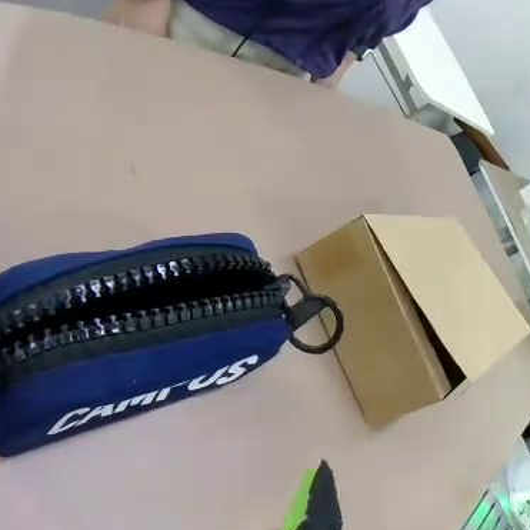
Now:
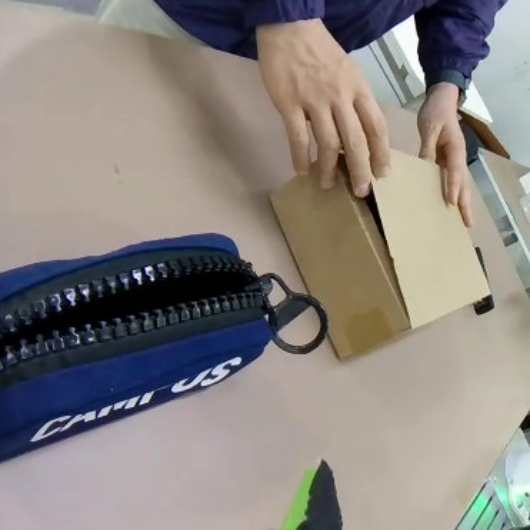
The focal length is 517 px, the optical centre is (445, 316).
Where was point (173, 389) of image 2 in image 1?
[189, 386]
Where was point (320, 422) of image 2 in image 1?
[331, 423]
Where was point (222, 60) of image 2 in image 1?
[234, 66]
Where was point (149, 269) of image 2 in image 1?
[173, 264]
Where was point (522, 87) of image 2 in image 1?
[521, 100]
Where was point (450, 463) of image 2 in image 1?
[456, 468]
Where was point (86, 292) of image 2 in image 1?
[111, 284]
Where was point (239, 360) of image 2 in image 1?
[255, 359]
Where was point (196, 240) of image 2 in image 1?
[218, 238]
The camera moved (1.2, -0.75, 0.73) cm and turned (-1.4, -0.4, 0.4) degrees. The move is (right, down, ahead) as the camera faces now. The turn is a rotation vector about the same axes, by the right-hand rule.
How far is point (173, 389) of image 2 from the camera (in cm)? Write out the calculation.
Match in image 1: (189, 386)
Lens distortion: too large to triangulate
Estimated depth: about 28.7 cm
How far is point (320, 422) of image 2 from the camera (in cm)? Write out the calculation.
Match in image 1: (331, 423)
Lens distortion: small
Without the rotation = (331, 423) rotated by (1.4, 0.4, -0.4) degrees = (336, 411)
Shift in x = 336 - 320 = 16 px
Pixels from centre = 336 - 445 = -109 px
Depth = (focal length * move right - pixels from centre * move ahead) / shift = (517 * 1.2 - (-109) * 0.73) / 16 = (620.4 - (-79.57)) / 16 = 699.97 / 16 = 43.7 cm
